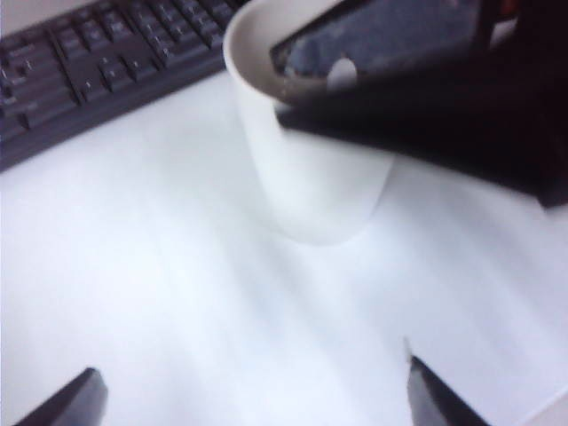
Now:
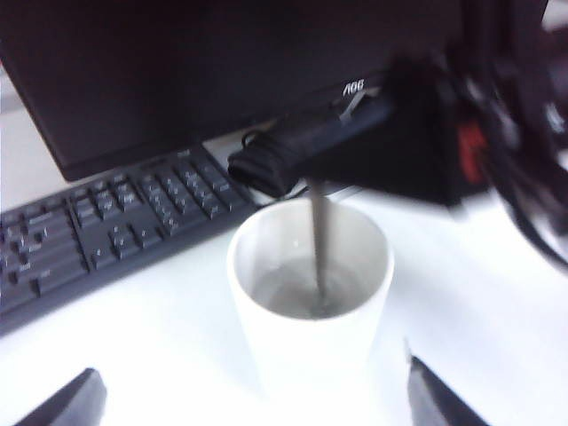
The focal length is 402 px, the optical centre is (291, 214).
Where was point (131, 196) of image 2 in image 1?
[120, 25]
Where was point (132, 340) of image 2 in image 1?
[134, 177]
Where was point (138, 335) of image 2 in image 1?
[140, 173]
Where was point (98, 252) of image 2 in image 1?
[88, 83]
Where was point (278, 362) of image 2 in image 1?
[288, 179]
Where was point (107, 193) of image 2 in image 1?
[93, 22]
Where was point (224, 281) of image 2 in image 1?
[230, 120]
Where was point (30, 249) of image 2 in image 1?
[14, 83]
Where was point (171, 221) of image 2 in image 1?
[166, 51]
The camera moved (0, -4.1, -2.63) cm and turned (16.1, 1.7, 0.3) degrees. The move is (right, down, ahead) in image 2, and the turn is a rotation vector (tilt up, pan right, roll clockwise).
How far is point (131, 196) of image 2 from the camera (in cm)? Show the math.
Same point in image 1: (120, 25)
Lens distortion: small
With the camera's turn undone = (120, 25) rotated by (-16.1, -1.7, -0.3) degrees = (120, 149)
Parallax in y = 149 − 196 = -47 px
Pixels from centre = 149 − 214 = -65 px
Depth = (focal length × move down − pixels from centre × move ahead) / parallax = (402 × (-4.1) − (-65) × (-2.63)) / (-47) = (-1648.2 − 170.95) / (-47) = -1819.15 / (-47) = 38.7 cm
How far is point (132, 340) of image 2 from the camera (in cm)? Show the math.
Same point in image 1: (134, 177)
Lens distortion: small
With the camera's turn undone = (134, 177) rotated by (-16.1, -1.7, -0.3) degrees = (118, 292)
Parallax in y = 292 − 340 = -48 px
Pixels from centre = 292 − 214 = 78 px
Depth = (focal length × move down − pixels from centre × move ahead) / parallax = (402 × (-4.1) − 78 × (-2.63)) / (-48) = (-1648.2 − (-205.14)) / (-48) = -1443.06 / (-48) = 30.1 cm
